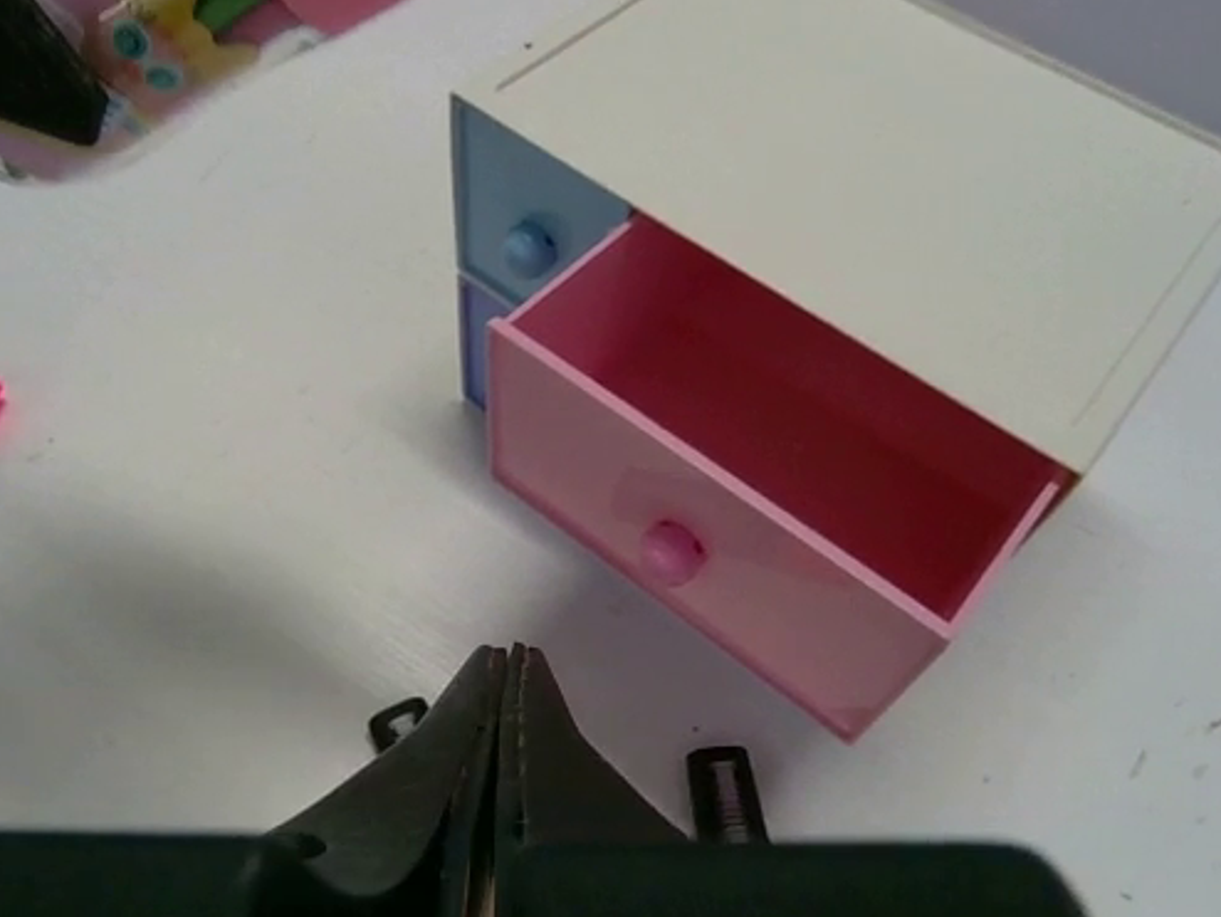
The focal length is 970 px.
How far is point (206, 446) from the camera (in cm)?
43.5
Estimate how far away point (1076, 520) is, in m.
0.44
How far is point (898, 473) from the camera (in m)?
0.32
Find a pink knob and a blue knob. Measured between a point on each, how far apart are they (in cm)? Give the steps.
Pink knob: at (673, 554), depth: about 27.7 cm
Blue knob: at (530, 245), depth: about 33.5 cm
Offset across the image: about 11.5 cm
Depth offset = 33.5 - 27.7 = 5.8 cm
Distance = sqrt(offset across the image^2 + depth offset^2) = sqrt(11.5^2 + 5.8^2) = 12.9 cm
